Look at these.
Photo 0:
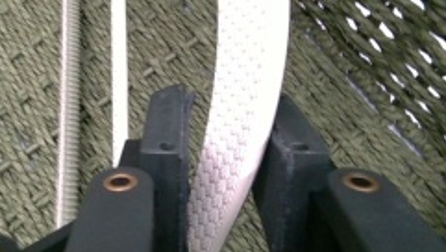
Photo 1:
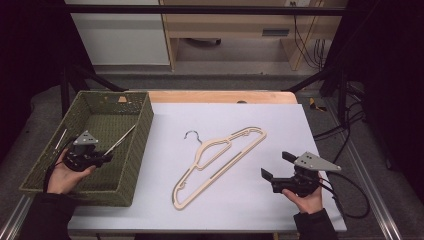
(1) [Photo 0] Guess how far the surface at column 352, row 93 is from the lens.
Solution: ~184 mm
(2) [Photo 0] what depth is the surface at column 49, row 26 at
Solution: ~188 mm
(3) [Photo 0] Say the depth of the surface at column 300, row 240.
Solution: ~81 mm
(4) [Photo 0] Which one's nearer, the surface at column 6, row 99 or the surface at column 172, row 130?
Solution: the surface at column 172, row 130
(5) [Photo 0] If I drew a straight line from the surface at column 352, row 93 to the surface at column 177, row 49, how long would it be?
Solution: ~81 mm
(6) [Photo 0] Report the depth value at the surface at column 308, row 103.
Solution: ~183 mm
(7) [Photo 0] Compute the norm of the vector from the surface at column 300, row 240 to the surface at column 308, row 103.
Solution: ~109 mm
